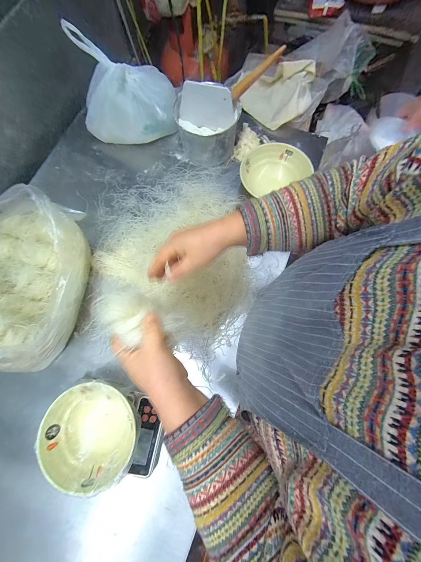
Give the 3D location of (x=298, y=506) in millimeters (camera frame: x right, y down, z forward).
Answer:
(67, 172, 154)

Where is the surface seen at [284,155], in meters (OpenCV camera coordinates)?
(0.205, -0.346, 0.585)

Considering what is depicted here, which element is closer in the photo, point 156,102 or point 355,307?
point 355,307

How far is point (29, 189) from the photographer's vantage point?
37.7 centimetres

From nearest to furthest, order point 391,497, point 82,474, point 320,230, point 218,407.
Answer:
point 391,497
point 218,407
point 320,230
point 82,474

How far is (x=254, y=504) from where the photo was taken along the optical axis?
0.201 meters

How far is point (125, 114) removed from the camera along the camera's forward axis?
1.887ft

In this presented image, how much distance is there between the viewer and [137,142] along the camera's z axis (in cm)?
65.7

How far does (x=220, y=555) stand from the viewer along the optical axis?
0.187 meters

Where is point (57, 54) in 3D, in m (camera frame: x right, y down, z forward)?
(-0.454, -0.670, 0.633)

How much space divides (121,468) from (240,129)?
886 mm

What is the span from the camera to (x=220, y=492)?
0.206 m

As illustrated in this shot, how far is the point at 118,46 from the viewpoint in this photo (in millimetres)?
808

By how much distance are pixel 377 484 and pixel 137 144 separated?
83.4cm

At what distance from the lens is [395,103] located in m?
1.233

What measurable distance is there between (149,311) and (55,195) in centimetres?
58.0

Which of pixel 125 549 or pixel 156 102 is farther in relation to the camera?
pixel 156 102

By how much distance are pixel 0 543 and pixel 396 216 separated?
0.869 metres

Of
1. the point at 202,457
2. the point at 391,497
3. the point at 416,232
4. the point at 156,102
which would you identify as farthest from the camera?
the point at 156,102

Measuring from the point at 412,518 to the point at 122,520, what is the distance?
0.571 m

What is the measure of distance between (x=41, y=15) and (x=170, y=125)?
423 millimetres

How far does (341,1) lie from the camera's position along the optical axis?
32.47 inches

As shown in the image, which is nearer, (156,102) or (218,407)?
(218,407)
